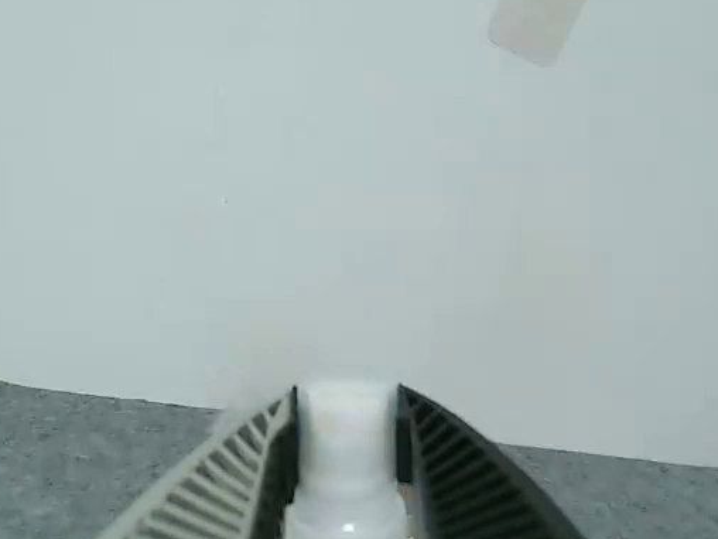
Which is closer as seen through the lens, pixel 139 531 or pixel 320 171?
pixel 139 531

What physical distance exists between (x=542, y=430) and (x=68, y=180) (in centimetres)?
39.9

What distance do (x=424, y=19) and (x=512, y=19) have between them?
51 millimetres

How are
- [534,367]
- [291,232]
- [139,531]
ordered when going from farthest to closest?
1. [534,367]
2. [291,232]
3. [139,531]

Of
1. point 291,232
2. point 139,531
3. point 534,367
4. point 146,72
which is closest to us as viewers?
point 139,531

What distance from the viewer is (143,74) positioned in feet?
1.189

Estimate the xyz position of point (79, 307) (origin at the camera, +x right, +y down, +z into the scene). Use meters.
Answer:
(-0.183, 0.025, 0.428)

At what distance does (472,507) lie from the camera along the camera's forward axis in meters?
0.091

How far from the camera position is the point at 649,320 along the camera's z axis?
48.3 cm

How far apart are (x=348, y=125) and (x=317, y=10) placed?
6.4 cm

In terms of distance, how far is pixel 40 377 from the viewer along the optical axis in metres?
0.441

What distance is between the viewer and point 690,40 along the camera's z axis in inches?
15.03

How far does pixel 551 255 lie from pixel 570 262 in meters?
0.016

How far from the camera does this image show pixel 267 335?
45.2cm

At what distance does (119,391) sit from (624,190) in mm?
373

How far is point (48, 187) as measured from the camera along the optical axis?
0.389 meters

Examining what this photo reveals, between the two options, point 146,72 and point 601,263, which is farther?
point 601,263

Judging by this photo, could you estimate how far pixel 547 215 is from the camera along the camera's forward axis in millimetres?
429

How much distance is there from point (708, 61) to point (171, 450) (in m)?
0.411

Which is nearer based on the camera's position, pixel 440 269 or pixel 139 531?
pixel 139 531

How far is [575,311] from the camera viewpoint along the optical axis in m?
0.473

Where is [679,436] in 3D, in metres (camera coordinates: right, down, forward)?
(0.282, 0.147, 0.546)

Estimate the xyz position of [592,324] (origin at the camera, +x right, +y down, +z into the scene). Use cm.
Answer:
(17.9, 4.2, 48.0)
